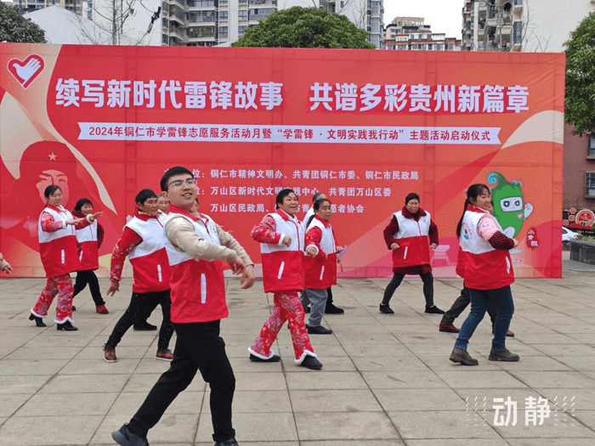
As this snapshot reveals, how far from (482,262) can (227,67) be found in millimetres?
7372

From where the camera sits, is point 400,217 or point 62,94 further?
point 62,94

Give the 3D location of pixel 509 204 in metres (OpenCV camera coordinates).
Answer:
(4.02, -0.35, 11.62)

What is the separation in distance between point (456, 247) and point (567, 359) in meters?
5.93

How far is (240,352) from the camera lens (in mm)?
6070

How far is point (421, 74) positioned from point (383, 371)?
7.66 metres

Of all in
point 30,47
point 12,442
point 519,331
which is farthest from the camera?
point 30,47

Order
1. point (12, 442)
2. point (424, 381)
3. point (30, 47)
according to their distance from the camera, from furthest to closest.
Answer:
point (30, 47) → point (424, 381) → point (12, 442)

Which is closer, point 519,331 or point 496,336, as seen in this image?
point 496,336

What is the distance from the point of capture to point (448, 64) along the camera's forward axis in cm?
1159

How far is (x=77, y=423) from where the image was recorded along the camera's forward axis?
157 inches

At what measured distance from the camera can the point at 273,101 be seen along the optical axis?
1143 cm

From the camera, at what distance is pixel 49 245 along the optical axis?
23.0 feet

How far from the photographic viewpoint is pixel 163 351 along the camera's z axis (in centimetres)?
576

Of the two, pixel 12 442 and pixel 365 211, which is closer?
pixel 12 442

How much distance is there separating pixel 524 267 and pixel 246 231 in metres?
5.34

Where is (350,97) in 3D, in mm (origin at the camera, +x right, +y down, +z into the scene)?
(994, -2354, 11453)

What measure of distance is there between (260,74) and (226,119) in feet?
3.47

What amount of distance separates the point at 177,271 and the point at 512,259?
30.7 feet

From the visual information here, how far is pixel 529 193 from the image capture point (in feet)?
38.1

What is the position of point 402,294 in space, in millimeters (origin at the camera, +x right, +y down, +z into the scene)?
(1711, 1164, 9977)

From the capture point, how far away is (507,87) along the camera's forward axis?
11.6 meters

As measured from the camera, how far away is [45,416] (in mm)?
4121
